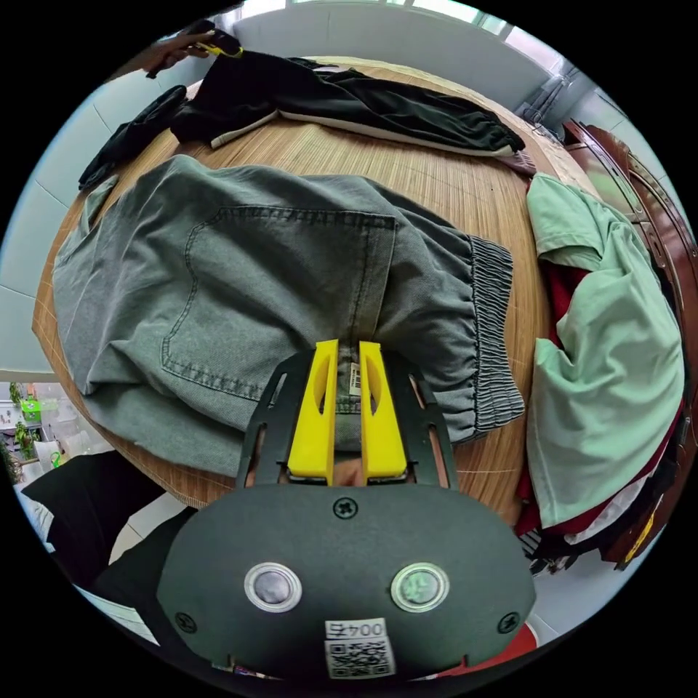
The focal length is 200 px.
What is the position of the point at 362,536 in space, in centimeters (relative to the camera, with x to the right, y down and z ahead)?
(0.4, 4.6, 3.9)

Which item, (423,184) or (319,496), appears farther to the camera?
(423,184)

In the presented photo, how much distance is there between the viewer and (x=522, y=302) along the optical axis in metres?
0.225

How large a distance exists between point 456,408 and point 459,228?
0.777ft

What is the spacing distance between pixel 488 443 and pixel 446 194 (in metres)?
0.356

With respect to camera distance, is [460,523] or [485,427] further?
[485,427]

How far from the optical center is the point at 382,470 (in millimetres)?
61

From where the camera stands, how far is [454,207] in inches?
9.02

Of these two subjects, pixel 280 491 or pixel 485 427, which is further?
pixel 485 427

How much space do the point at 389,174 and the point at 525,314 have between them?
0.284 meters

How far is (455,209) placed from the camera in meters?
0.229

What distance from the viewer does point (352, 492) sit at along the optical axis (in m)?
0.049

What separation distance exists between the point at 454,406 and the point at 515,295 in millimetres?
194

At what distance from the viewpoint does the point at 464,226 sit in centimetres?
22.7

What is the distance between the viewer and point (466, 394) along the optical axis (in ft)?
0.593

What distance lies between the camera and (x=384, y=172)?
8.84 inches

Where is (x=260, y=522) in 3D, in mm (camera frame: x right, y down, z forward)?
(-23, 45, 41)

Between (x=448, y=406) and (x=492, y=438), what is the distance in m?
0.106

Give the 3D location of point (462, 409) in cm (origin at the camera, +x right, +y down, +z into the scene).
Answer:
(11.6, 5.5, 18.1)

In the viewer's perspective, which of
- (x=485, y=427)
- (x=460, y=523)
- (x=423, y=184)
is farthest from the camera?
(x=423, y=184)

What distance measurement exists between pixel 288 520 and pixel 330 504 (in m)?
0.012

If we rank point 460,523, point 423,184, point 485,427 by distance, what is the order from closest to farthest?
point 460,523 → point 485,427 → point 423,184

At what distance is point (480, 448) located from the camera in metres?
0.204
